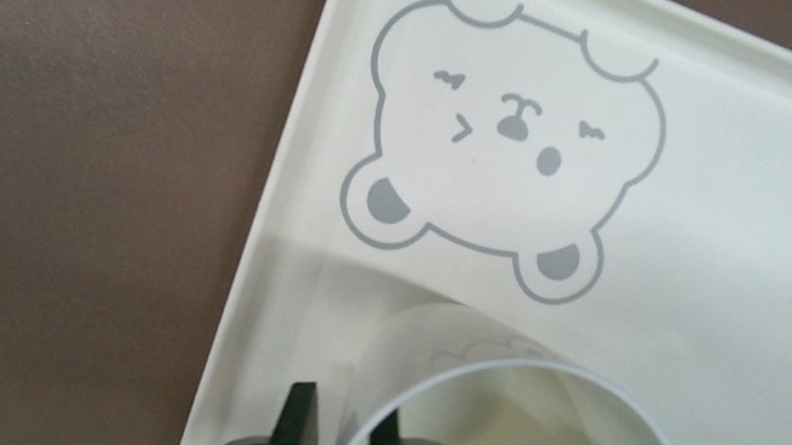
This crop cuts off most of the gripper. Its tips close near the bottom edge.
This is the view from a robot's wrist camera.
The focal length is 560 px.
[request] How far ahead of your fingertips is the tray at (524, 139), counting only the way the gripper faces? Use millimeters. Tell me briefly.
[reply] Estimated 28 mm.
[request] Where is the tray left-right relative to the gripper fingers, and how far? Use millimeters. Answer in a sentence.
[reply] It's 59 mm to the right.
